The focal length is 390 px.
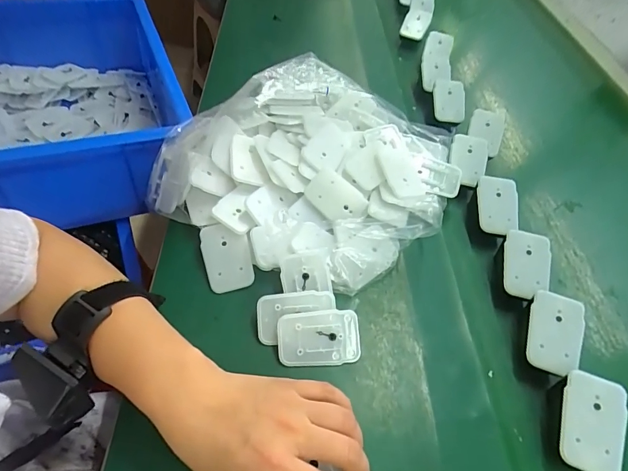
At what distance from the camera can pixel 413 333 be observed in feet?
1.163

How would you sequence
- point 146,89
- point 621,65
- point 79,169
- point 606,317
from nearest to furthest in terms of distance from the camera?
point 606,317
point 79,169
point 146,89
point 621,65

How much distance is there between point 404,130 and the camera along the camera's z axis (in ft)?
1.591

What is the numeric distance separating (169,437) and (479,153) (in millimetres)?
428

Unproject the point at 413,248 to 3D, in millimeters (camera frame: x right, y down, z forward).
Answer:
(105, 14, 416)

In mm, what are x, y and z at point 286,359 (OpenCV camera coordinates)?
(-23, 105, 329)

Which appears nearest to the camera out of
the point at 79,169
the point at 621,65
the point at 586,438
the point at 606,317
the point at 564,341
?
the point at 586,438

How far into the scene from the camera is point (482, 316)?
1.269ft

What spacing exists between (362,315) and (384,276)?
0.049 m

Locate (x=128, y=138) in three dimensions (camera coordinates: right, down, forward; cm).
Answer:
(-21.1, -11.0, 43.5)

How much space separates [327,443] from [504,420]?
0.164 m

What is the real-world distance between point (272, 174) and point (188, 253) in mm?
117

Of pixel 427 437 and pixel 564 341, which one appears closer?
pixel 427 437

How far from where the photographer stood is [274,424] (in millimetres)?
242

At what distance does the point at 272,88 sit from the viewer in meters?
0.382

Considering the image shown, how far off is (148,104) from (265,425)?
54.5cm

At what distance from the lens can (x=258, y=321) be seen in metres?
0.342

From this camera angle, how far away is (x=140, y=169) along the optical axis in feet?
1.580

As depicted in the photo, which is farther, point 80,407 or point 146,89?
point 146,89

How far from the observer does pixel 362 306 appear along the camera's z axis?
0.370m

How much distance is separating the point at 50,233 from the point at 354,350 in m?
0.271

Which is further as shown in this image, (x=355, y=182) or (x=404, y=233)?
(x=355, y=182)

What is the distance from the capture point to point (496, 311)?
39.0cm
